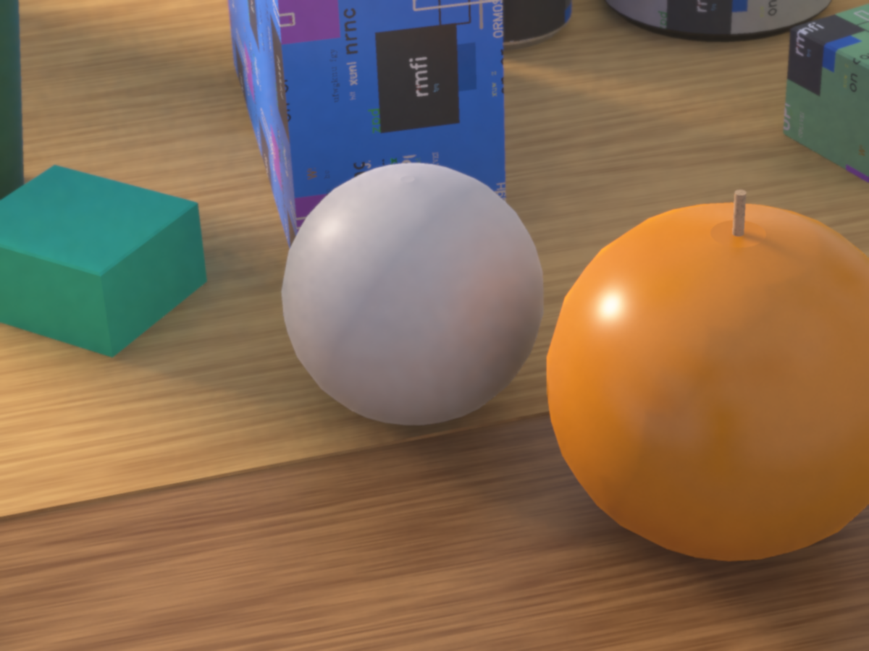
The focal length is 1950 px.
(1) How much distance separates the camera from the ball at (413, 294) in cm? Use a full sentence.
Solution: The ball at (413, 294) lies at roughly 45.7cm from the camera.
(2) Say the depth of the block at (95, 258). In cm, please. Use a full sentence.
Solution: Judging by eye, the block at (95, 258) is 52.2cm from the camera.
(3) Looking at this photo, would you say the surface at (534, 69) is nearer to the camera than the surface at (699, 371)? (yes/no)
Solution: no
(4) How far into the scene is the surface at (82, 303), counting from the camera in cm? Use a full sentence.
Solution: The surface at (82, 303) appears at a camera distance of 52.4cm.
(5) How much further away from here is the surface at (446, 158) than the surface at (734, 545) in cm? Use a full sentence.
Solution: The surface at (446, 158) sits deeper in the scene than the surface at (734, 545), by 11.8cm.
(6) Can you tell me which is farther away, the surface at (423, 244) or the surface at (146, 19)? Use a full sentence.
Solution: Seen from the camera, of the surface at (423, 244) and the surface at (146, 19) the further one is the surface at (146, 19).
